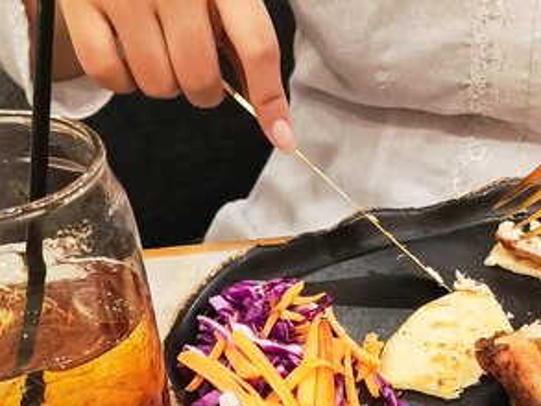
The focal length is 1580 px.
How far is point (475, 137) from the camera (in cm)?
82.2
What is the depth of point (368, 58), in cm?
78.9
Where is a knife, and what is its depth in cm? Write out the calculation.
Position in the image: (346, 196)
Edge pixels: (222, 83), (449, 288)
Apparent span = sqrt((449 - 222)^2 + (288 - 83)^2) = 306 px
True span: about 14.1 cm
Depth = focal length * true span / apparent span = 1580 * 14.1 / 306 = 72.8 cm
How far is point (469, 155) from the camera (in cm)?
82.1
